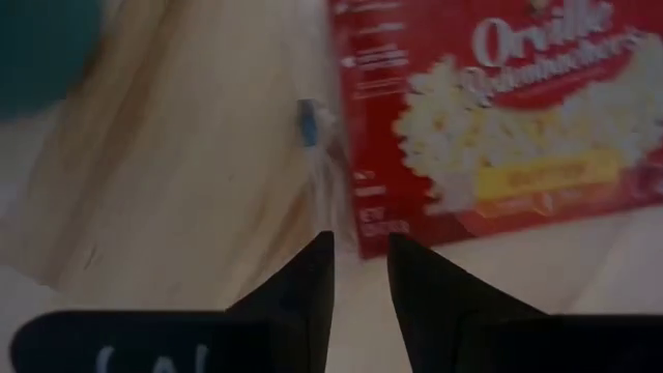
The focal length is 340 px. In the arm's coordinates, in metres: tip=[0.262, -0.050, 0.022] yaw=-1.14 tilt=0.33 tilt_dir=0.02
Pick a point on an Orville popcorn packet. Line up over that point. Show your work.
Orville popcorn packet: pixel (497, 115)
Going straight down, the gripper lands at: (352, 235)
Offset right in the picture ~ 0.055 m
Offset up in the picture ~ 0.046 m
Picture right, in the arm's axes = (cos(yaw), sin(yaw)) = (cos(-1.14), sin(-1.14)) = (0.418, -0.909)
Picture up, in the arm's axes = (-sin(yaw), cos(yaw)) = (0.909, 0.418)
Move = offset right * picture right + offset up * picture up = 0.055 * (0.418, -0.909) + 0.046 * (0.909, 0.418) = (0.065, -0.031) m
New position = tip + move = (0.262, -0.050) + (0.065, -0.031) = (0.327, -0.081) m
Length of the move = sqrt(0.065**2 + (-0.031)**2) = 0.072 m
Lined up already (within 0.02 m)? 0.072 >= 0.02, so no
